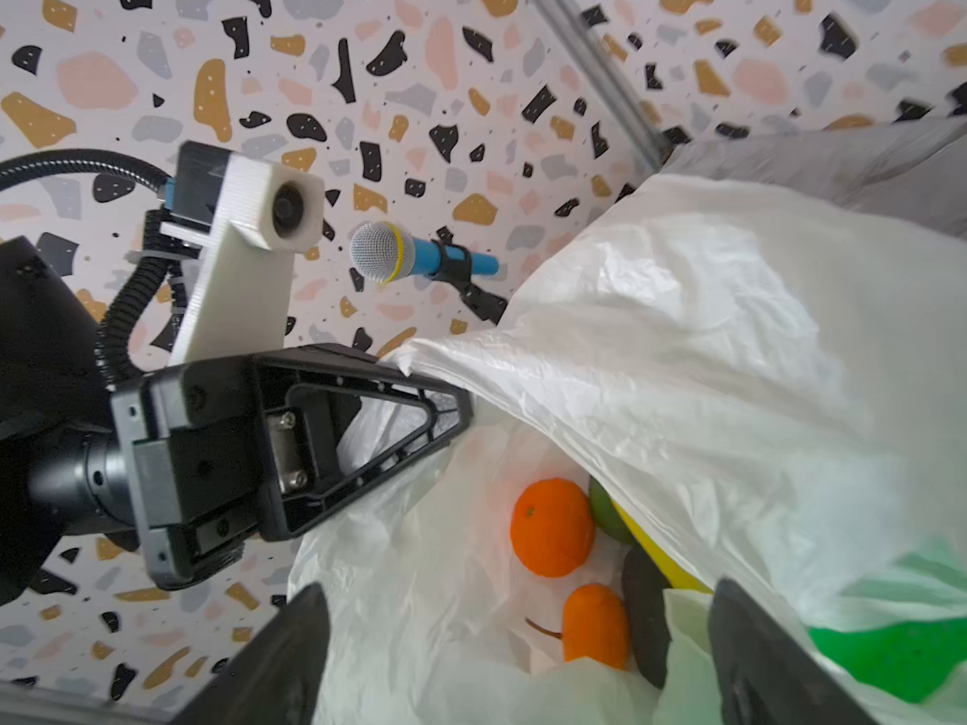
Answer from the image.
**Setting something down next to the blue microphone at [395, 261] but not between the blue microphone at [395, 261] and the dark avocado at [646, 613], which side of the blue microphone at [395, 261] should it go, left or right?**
Left

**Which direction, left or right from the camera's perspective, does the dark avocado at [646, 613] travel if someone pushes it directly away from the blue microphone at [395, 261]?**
Right

